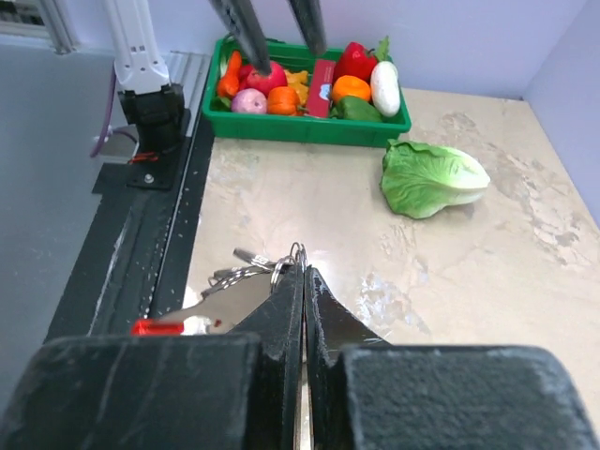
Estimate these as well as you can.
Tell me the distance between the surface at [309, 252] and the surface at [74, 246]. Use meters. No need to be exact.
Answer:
0.33 meters
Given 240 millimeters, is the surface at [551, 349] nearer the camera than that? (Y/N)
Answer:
N
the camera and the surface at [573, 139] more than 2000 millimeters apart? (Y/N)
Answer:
N
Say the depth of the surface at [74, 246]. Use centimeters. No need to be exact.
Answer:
51 centimeters
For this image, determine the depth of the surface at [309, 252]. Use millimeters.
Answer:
561 millimeters
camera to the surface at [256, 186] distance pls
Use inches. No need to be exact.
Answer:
25 inches
